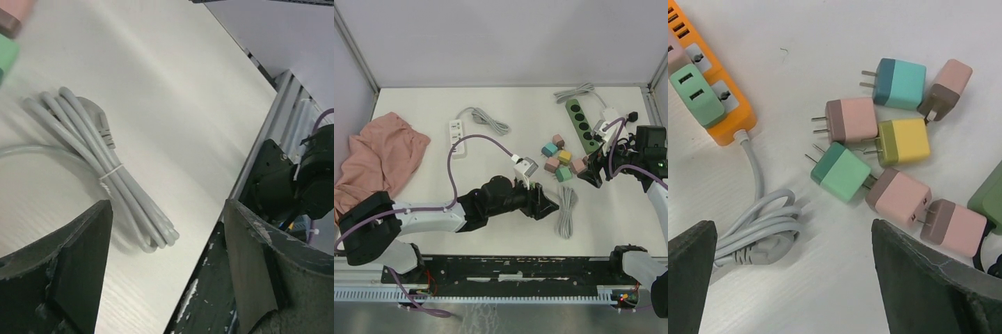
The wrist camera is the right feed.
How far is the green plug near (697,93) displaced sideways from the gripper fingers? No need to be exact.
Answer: 0.08 metres left
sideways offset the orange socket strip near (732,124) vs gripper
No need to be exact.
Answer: 0.06 metres left
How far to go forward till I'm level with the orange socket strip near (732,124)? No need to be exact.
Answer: 0.17 metres
